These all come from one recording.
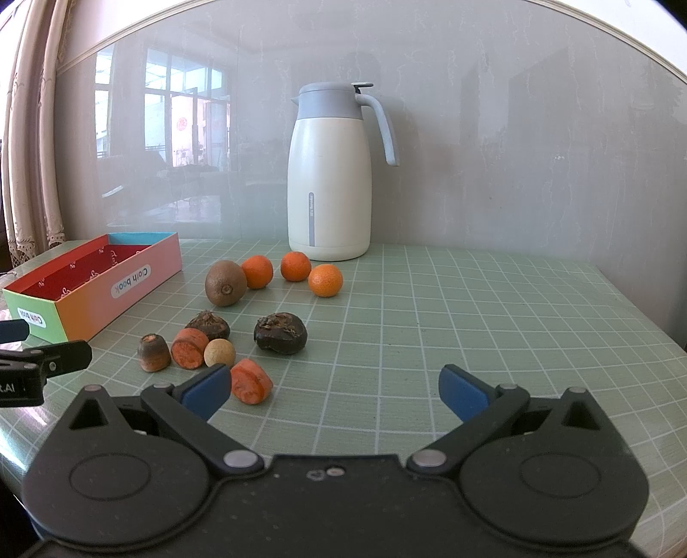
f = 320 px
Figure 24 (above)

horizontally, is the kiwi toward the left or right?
left
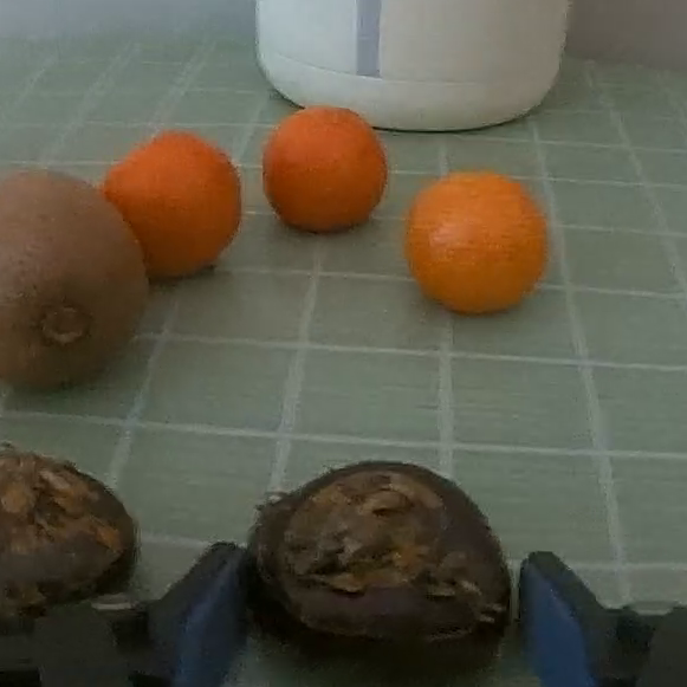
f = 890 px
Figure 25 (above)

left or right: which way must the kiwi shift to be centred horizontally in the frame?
right
